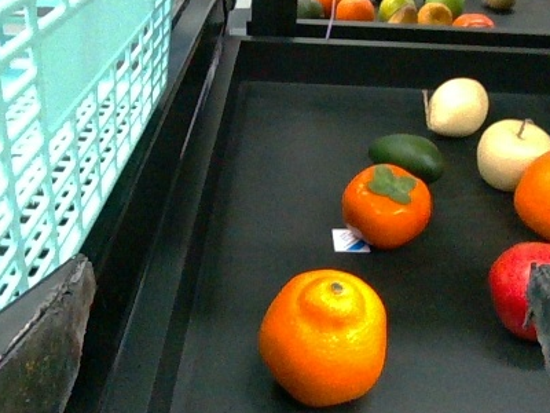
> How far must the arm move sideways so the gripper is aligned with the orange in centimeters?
3.6 right
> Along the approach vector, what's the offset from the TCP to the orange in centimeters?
19.8
